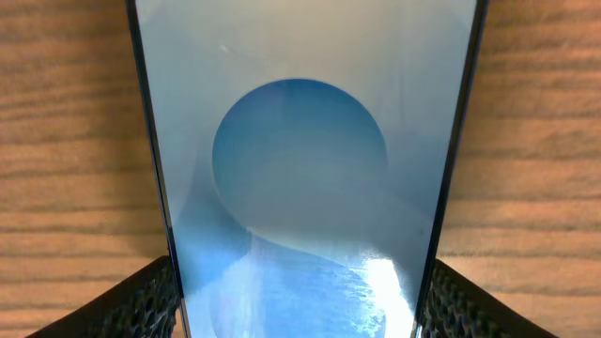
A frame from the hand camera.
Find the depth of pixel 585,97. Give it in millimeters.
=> 75
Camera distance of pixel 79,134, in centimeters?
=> 8.4
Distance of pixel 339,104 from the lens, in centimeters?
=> 7.3
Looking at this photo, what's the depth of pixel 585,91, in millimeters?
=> 74
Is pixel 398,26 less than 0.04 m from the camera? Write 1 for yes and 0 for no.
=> 0
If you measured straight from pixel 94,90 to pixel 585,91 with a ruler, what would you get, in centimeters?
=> 12.4
